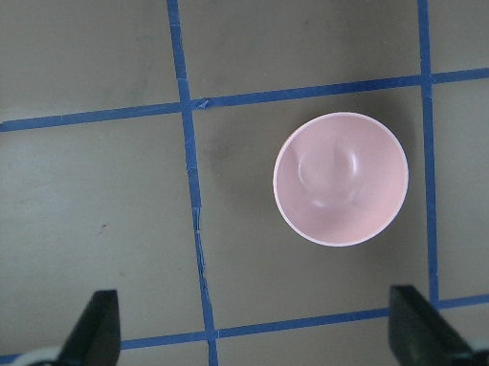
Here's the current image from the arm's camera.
Input: What's the minimum gripper opening that fits around the small deep pink bowl seen at (341, 172)? Give it in centimetres. Round it.
Output: 12 cm
Input: At what distance from the camera does the small deep pink bowl seen at (341, 172) appear? Give it in centimetres. Round it.
Output: 44 cm
